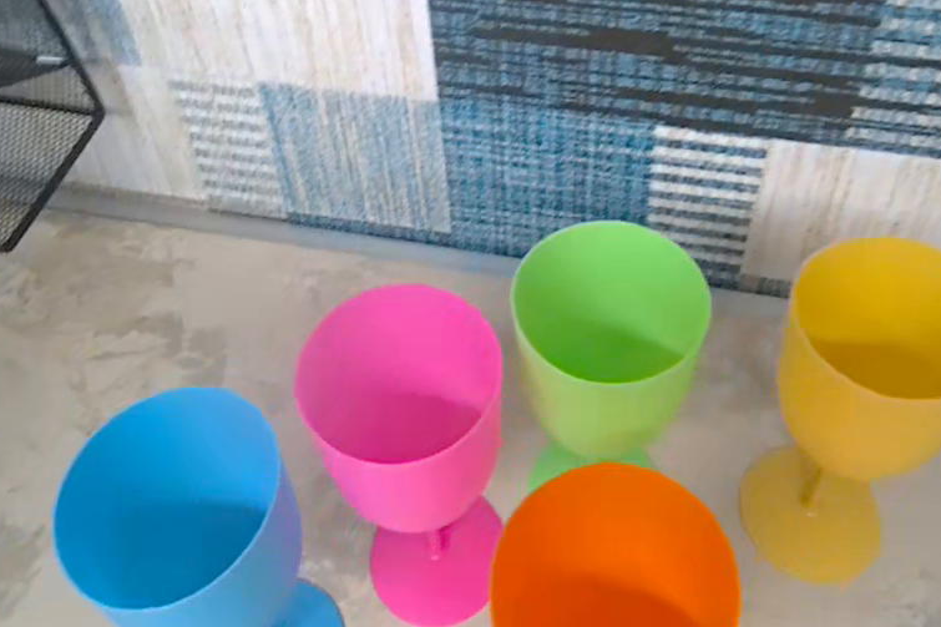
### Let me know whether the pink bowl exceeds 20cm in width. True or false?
False

